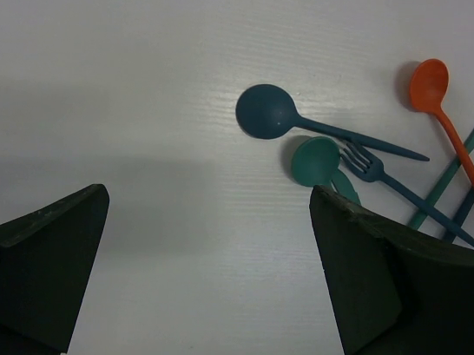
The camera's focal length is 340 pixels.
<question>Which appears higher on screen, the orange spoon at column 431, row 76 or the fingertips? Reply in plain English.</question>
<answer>In the frame, the orange spoon at column 431, row 76 appears higher than the fingertips.</answer>
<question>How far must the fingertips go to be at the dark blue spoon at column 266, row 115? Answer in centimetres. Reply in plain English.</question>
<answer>About 12.3cm.</answer>
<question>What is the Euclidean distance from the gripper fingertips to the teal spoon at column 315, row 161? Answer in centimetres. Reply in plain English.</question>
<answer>14.0cm.</answer>
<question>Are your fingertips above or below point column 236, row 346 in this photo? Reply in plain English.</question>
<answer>The fingertips appear above point column 236, row 346 in the photo.</answer>
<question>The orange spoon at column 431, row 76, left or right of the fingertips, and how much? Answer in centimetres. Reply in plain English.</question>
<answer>Probably 17.8cm right.</answer>
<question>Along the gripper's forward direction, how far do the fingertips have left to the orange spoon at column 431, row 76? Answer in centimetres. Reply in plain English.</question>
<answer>14.1cm ahead.</answer>
